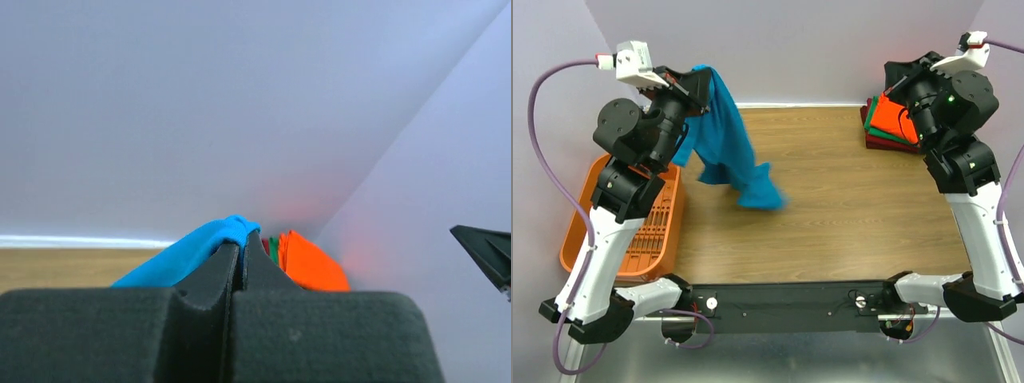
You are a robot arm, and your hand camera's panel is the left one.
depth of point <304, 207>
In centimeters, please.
Close to 98.9 centimeters.
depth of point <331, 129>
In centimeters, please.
Close to 80.0 centimeters.
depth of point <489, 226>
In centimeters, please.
Close to 70.2 centimeters.
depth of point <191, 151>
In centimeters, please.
Close to 69.3 centimeters.
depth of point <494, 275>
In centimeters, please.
Close to 33.7 centimeters.
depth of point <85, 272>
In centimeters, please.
Close to 68.5 centimeters.
